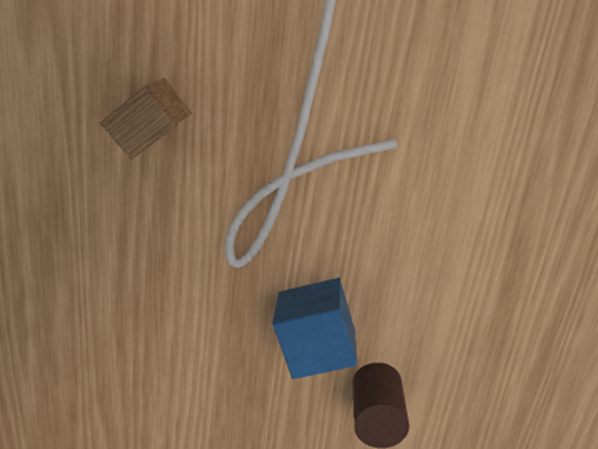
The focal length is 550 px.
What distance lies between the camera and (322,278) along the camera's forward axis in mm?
399

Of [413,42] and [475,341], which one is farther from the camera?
[475,341]

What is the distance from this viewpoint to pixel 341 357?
36.8 cm

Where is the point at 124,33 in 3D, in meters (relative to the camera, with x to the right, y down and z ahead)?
(-0.107, -0.117, 0.346)

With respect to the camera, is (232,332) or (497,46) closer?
(497,46)

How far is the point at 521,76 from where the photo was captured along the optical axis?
0.340m

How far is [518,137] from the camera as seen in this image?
35.3 centimetres

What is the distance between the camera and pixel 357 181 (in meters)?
0.371

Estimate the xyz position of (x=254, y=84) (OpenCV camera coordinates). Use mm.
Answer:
(-28, -88, 352)

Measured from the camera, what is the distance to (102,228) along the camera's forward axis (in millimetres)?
396

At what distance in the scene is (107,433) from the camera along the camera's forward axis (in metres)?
0.465

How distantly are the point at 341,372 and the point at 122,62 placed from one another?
270mm

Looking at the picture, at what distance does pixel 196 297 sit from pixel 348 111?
176mm

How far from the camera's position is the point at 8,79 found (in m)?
0.361

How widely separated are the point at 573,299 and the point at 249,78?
0.903ft

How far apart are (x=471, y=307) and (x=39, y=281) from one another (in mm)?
319

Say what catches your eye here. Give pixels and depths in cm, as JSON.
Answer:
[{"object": "cylinder", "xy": [379, 405], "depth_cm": 37.7}, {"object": "block", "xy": [145, 118], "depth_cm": 32.1}, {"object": "cube", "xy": [315, 329], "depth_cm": 36.1}]
